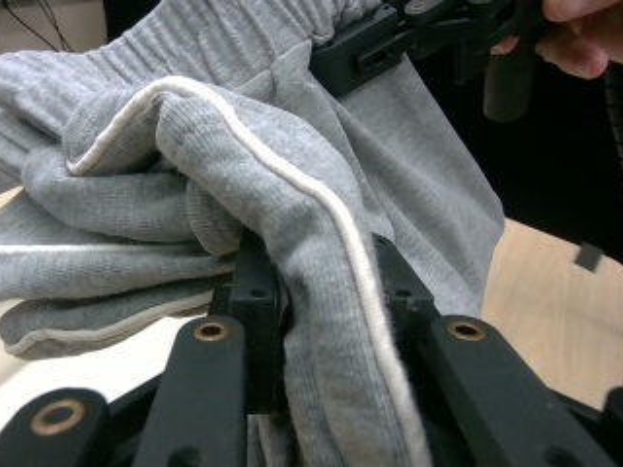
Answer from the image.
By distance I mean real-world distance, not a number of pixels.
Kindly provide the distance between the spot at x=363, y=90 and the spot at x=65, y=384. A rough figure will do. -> Around 28 centimeters, point to point.
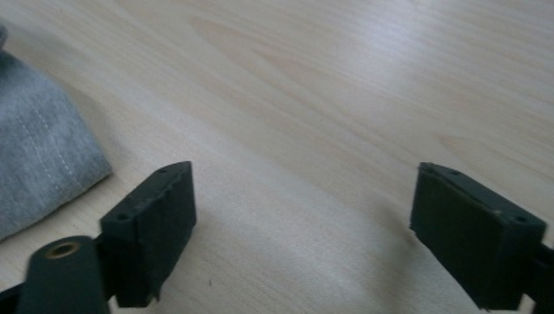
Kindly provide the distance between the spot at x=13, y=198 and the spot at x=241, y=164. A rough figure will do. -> Around 8 centimeters, point to point.
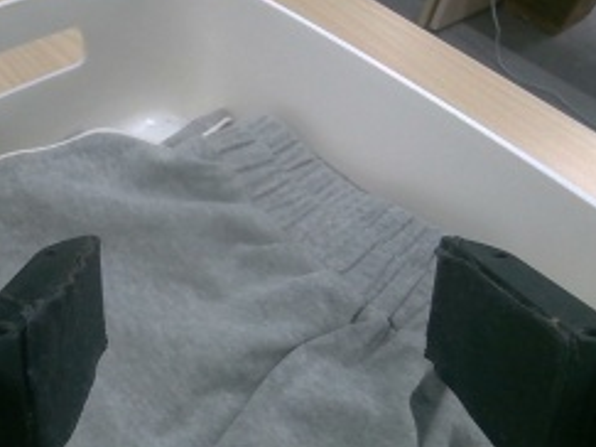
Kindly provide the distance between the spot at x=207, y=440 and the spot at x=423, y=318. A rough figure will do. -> Around 9 centimeters, point to point.
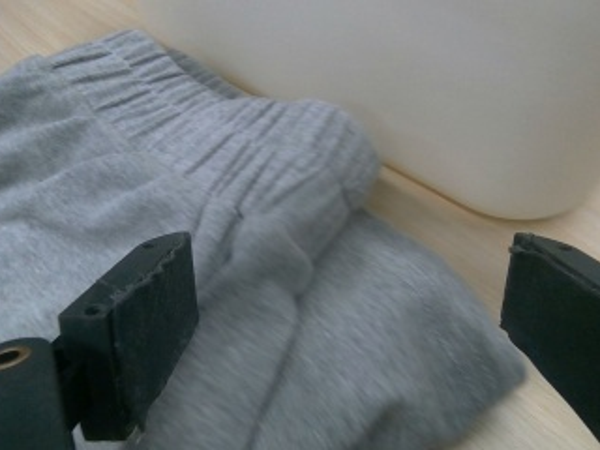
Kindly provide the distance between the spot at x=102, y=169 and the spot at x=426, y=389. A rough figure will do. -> Around 11 centimeters, point to point.
